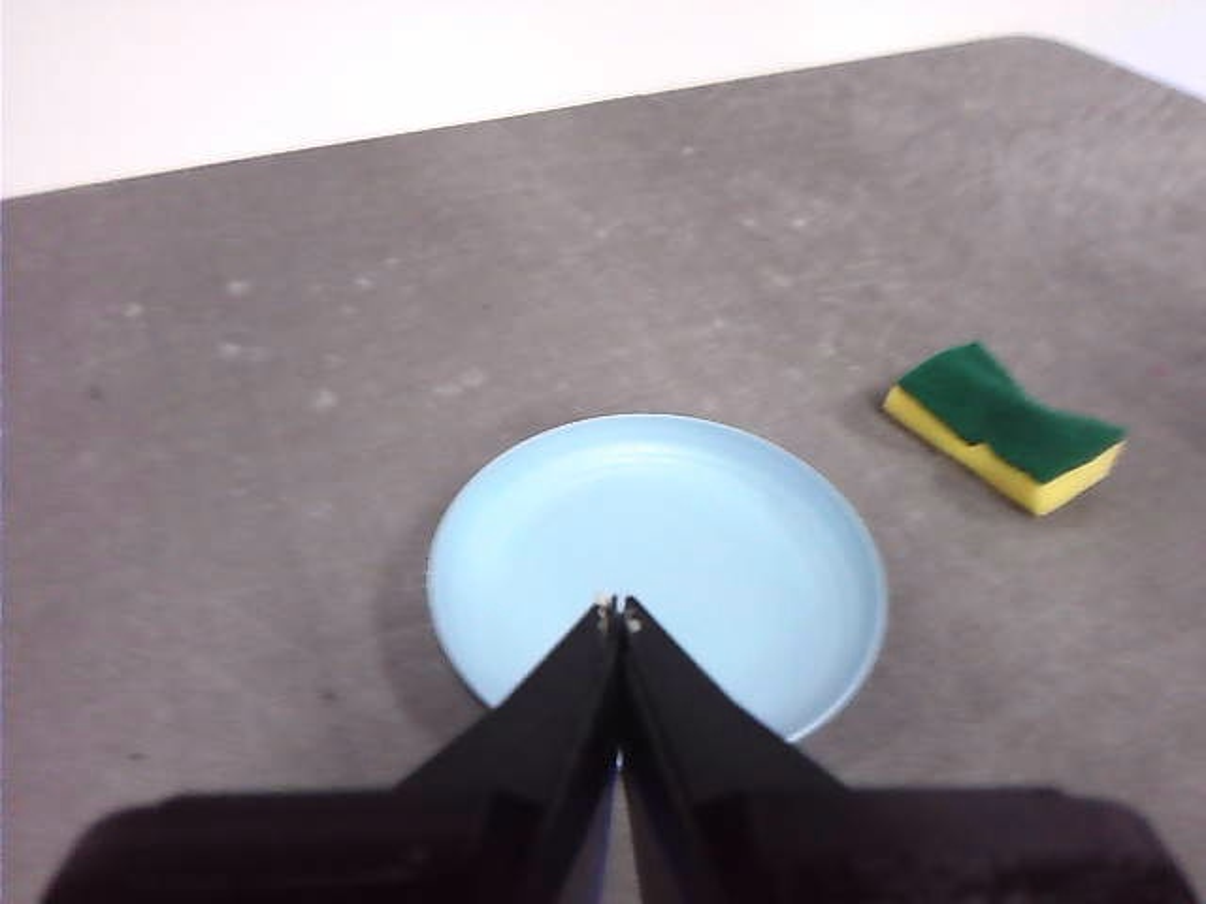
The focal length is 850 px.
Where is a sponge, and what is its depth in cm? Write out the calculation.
Location: (1003, 426)
Edge pixels: (973, 474), (1023, 390)
Apparent size = √((1023 − 973)² + (474 − 390)²) = 98 px
Real size ≈ 5.1 cm
Distance = focal length × real size / apparent size = 850 × 5.1 / 98 = 44.2 cm
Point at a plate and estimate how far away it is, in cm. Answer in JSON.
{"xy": [658, 567], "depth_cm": 41.0}
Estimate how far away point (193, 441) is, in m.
0.469
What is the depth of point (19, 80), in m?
0.610
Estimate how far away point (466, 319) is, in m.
0.565
